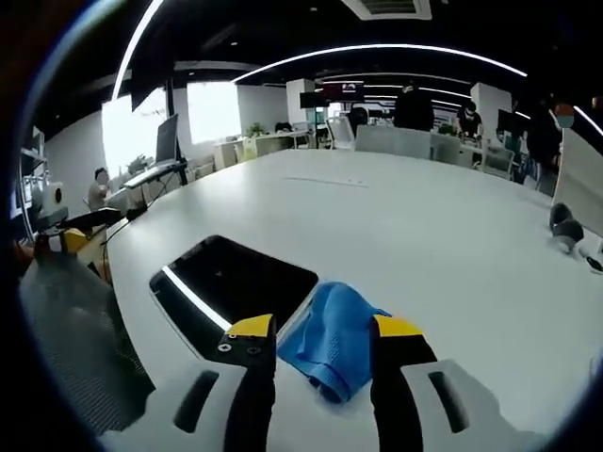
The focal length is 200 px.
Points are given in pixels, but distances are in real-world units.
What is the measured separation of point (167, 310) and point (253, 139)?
4.103 metres

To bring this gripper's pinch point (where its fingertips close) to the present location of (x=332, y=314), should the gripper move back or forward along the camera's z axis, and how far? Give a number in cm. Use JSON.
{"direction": "forward", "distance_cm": 2.9}

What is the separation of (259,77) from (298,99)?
1.502 metres

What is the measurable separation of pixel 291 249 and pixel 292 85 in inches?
273.57

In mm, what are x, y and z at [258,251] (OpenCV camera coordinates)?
(-81, 33, 280)

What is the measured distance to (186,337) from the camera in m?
0.153

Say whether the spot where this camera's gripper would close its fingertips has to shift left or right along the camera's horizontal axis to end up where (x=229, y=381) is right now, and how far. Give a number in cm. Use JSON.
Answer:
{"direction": "left", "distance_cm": 4.1}

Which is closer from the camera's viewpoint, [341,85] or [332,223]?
[332,223]

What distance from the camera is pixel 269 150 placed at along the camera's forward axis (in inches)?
158.11

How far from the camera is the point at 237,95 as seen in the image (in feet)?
14.181

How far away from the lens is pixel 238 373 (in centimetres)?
5.5

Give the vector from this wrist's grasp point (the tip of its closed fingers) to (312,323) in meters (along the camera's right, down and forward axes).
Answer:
(-0.013, 0.029, 0.037)

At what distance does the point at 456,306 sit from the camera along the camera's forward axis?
16.8 cm

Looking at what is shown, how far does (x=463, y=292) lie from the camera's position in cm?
18.2

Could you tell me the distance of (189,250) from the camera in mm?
292

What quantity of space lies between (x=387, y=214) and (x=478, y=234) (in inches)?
7.50

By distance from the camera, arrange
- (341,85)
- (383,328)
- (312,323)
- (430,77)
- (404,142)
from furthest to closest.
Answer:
(430,77) > (341,85) > (404,142) > (312,323) > (383,328)

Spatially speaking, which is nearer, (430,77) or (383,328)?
(383,328)

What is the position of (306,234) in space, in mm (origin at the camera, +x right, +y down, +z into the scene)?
(-13, 9, 321)

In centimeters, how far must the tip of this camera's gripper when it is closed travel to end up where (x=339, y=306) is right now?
3.9

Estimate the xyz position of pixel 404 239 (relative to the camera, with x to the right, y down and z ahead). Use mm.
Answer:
(141, 16, 289)

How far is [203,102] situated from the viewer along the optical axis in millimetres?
3619

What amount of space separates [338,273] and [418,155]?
3.309 ft

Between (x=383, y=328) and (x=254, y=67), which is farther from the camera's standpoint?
(x=254, y=67)

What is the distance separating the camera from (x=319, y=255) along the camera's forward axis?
27.1cm

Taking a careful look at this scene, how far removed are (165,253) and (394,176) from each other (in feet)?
2.149

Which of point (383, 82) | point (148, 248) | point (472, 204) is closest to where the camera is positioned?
point (148, 248)
